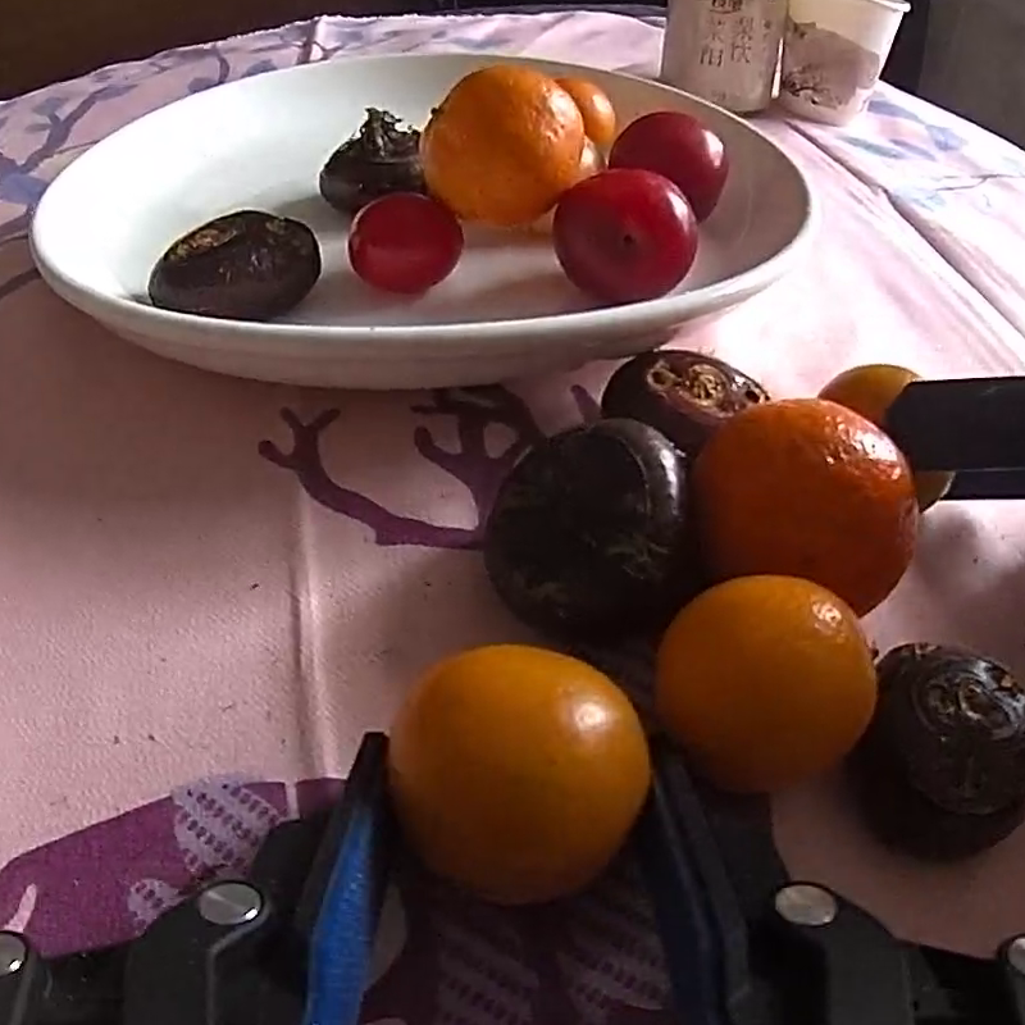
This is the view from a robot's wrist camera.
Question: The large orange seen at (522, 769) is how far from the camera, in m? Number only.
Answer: 0.098

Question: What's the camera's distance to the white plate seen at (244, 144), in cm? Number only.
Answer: 27.8

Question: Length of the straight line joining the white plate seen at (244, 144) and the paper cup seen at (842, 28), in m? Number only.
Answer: 0.312

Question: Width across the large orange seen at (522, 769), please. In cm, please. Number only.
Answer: 3.5

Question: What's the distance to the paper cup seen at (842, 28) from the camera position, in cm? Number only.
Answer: 32.5

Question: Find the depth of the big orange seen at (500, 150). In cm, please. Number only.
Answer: 18.0

